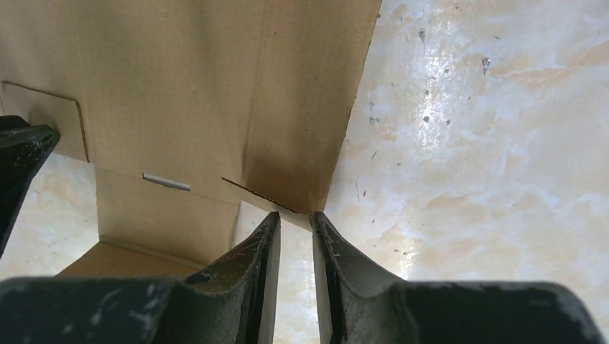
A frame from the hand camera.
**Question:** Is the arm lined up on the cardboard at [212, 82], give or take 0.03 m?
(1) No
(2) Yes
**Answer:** (1) No

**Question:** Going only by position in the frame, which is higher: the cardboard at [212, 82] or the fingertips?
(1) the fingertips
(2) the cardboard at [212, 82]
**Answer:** (2) the cardboard at [212, 82]

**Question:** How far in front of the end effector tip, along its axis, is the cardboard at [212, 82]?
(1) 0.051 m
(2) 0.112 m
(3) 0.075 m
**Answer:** (1) 0.051 m

